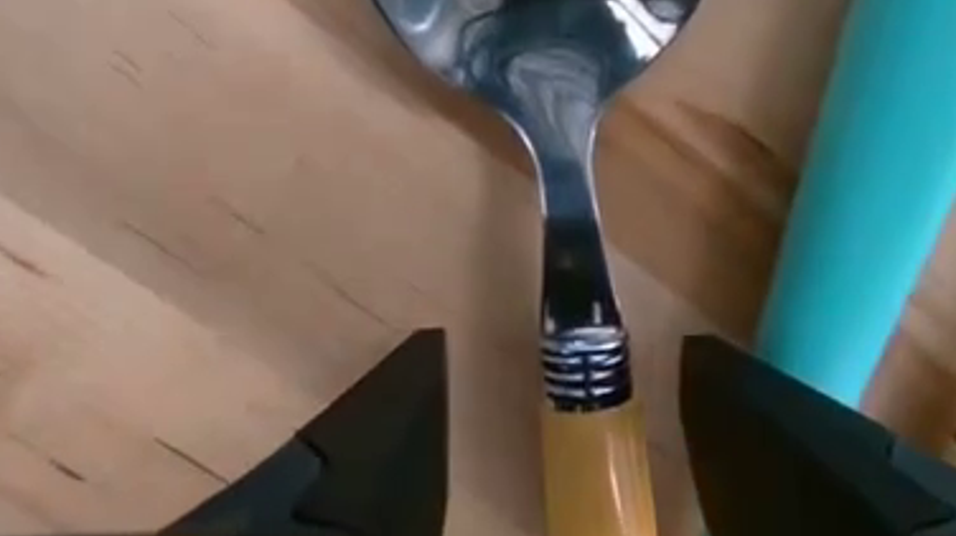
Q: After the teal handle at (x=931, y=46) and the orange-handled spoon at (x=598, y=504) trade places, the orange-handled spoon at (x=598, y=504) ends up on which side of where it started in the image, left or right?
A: right
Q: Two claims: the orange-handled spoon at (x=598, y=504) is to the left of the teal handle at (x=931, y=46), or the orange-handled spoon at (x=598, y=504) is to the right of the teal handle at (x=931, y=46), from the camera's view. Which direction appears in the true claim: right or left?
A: left
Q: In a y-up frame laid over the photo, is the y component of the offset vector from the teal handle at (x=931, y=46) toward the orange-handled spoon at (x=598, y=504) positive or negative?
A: negative
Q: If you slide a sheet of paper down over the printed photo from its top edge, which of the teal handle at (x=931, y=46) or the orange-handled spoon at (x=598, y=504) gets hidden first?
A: the teal handle
